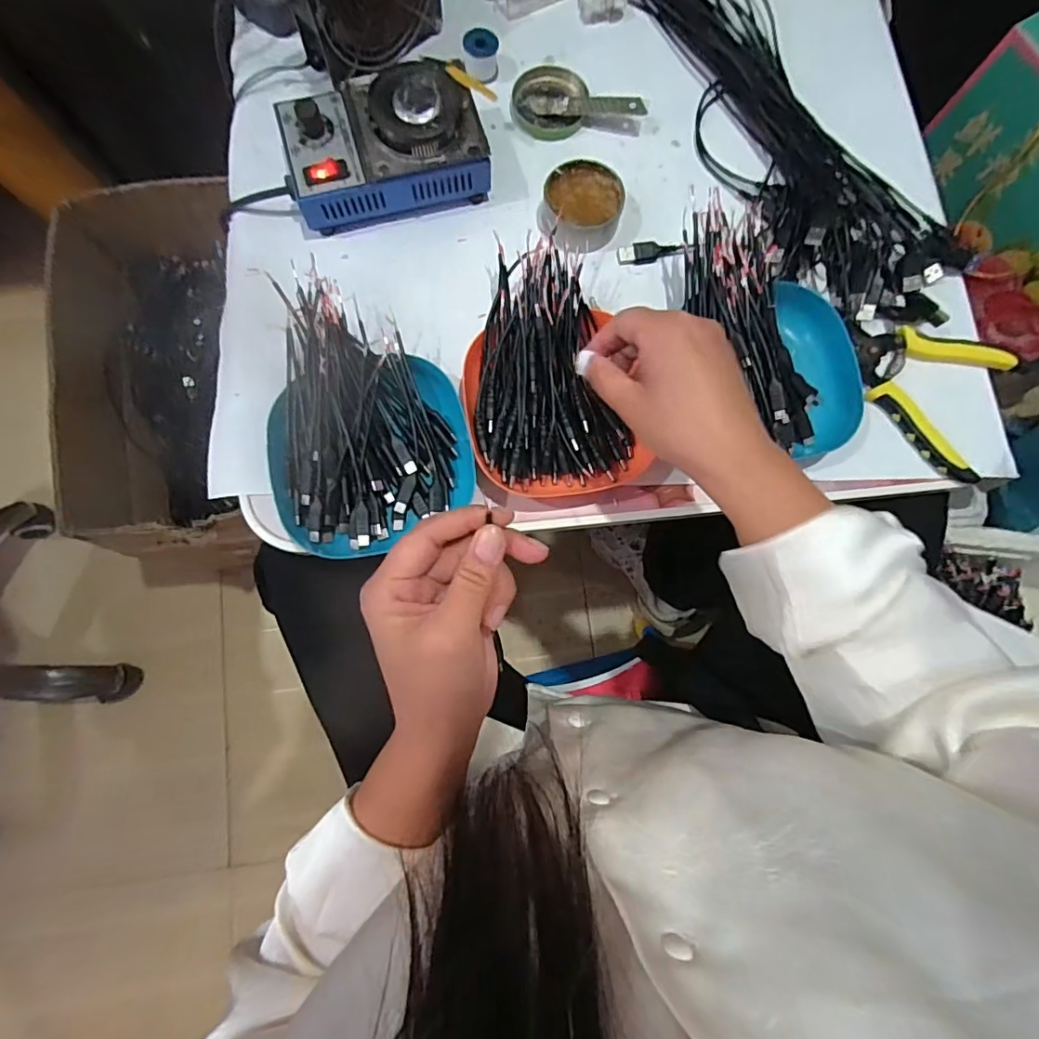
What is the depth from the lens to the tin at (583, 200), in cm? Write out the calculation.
Edges: (583, 159), (583, 252)
True size across the line of sight ~ 7.6 cm
Size in pixels = 252 - 159 = 93 px
Focal length ~ 540 px
Depth = focal length * true size / size in pixels = 540 * 7.6 / 93 = 44.1 cm
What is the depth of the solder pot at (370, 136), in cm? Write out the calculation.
Edges: (285, 182), (487, 139)
True size across the line of sight ~ 16.2 cm
Size in pixels = sqrt((487 - 285)**2 + (182 - 139)**2) = 207 px
Depth = focal length * true size / size in pixels = 540 * 16.2 / 207 = 42.3 cm
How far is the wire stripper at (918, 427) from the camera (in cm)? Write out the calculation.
Edges: (850, 322), (999, 372)
True size across the line of sight ~ 12.4 cm
Size in pixels = sqrt((999 - 850)**2 + (372 - 322)**2) = 157 px
Depth = focal length * true size / size in pixels = 540 * 12.4 / 157 = 42.6 cm
